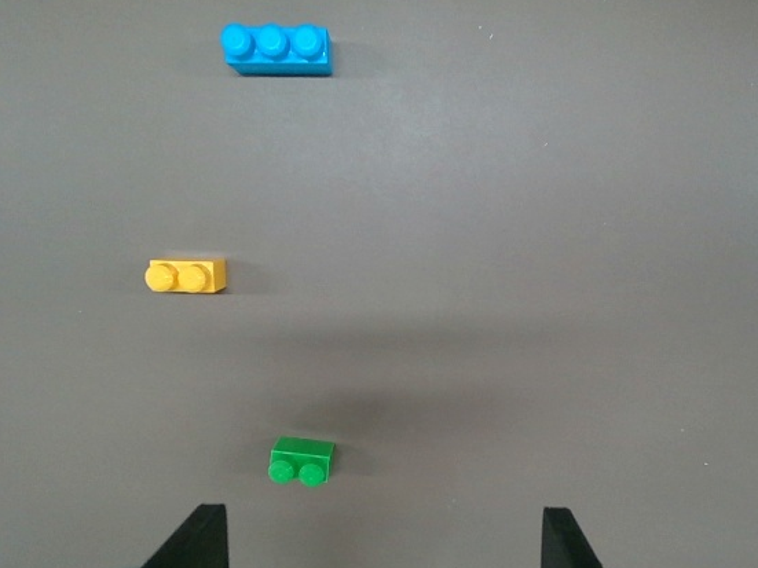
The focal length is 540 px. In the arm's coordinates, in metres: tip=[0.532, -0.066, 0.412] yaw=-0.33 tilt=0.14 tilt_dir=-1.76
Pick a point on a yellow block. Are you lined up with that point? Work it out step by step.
Yellow block: pixel (164, 275)
Spot straight below the gripper: (403, 288)
Error right in the picture: about -0.229 m
Error up in the picture: about 0.027 m
Picture right, in the arm's axes = (cos(yaw), sin(yaw)) = (cos(-0.33), sin(-0.33)) = (0.946, -0.324)
Picture up, in the arm's axes = (-sin(yaw), cos(yaw)) = (0.324, 0.946)
Move = error right * picture right + error up * picture up = -0.229 * (0.946, -0.324) + 0.027 * (0.324, 0.946) = (-0.208, 0.100) m
New position = tip + move = (0.532, -0.066) + (-0.208, 0.100) = (0.324, 0.034) m
Distance to move = sqrt((-0.208)^2 + 0.100^2) = 0.231 m
Lined up (within 0.02 m)? 0.231 >= 0.02, so no
